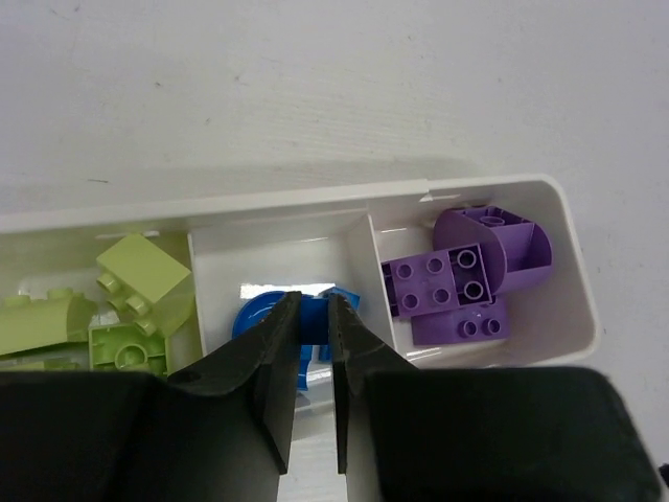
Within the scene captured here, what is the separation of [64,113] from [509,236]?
239 millimetres

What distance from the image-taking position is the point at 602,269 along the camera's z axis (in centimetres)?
29.5

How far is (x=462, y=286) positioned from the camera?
0.685ft

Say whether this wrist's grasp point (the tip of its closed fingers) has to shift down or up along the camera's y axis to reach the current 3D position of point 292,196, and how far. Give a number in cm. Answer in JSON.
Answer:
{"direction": "up", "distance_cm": 4.2}

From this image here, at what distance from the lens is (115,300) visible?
0.16m

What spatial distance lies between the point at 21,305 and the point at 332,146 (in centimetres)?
17.5

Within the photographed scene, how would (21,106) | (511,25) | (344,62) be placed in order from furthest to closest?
1. (511,25)
2. (344,62)
3. (21,106)

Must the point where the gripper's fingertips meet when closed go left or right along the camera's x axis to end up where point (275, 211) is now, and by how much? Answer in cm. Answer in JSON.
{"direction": "left", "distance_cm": 2.0}

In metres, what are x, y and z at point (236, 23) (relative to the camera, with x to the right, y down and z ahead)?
(-0.062, -0.143, 0.248)

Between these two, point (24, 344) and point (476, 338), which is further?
point (476, 338)

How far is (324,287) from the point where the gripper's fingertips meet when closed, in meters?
0.08

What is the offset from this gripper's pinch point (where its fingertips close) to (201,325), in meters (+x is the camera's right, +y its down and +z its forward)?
(-0.051, 0.012, 0.020)

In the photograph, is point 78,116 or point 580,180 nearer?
point 78,116

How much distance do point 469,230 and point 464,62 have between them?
0.491 feet

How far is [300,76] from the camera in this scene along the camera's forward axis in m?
0.25

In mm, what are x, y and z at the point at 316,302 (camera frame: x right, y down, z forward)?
(-7, 16, 140)

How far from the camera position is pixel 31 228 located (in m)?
0.14

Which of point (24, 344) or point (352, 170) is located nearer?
point (24, 344)

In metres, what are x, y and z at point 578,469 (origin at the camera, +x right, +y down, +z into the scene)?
(0.018, 0.015, 0.030)

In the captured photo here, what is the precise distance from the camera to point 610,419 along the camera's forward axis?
0.105 feet

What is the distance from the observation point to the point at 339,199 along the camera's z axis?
177 mm

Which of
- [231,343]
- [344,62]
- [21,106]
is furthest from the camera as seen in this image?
[344,62]

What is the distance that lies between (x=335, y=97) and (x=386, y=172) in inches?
2.25

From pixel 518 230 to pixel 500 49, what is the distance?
17.5cm

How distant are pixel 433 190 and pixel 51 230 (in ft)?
0.52

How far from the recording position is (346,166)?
0.25 meters

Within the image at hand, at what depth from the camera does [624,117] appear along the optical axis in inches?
13.09
